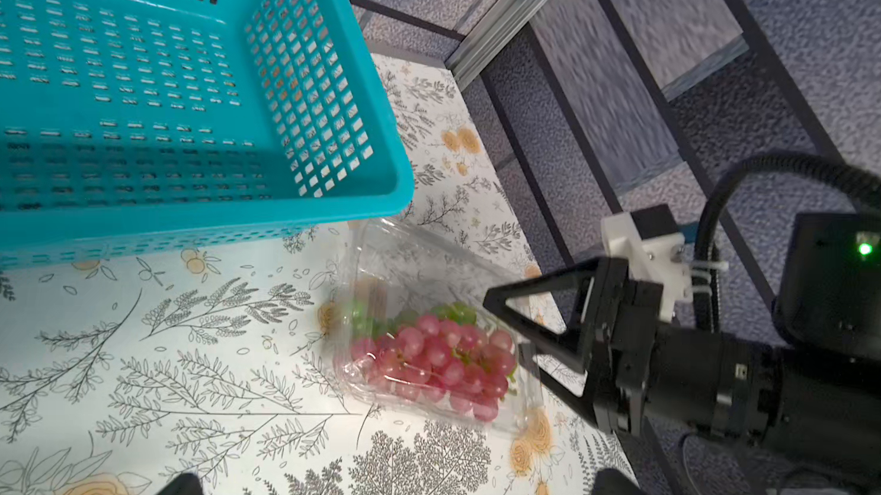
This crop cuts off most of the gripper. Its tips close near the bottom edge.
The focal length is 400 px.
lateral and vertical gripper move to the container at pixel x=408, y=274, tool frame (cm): 1.5 right; 9.3 down
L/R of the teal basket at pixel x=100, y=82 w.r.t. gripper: left
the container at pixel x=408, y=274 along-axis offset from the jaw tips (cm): 27.0
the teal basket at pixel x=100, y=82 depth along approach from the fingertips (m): 0.231
